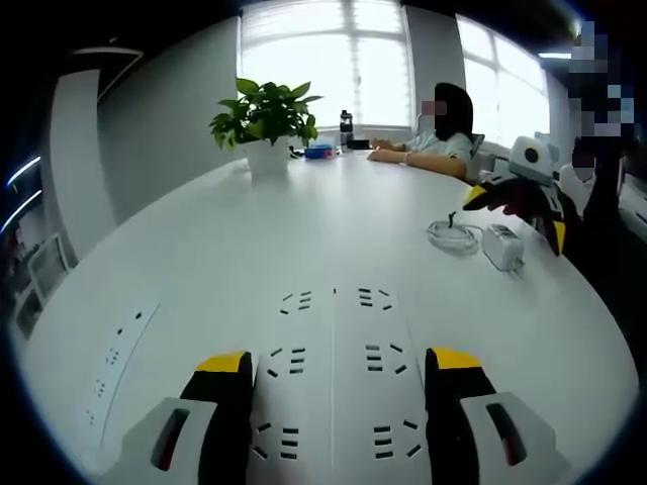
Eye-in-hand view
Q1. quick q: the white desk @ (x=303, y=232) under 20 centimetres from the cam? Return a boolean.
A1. false

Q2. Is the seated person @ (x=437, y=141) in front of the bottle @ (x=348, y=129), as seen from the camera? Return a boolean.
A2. true

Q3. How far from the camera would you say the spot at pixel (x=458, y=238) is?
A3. 23.7 centimetres

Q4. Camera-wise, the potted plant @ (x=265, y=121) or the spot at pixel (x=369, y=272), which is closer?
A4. the spot at pixel (x=369, y=272)

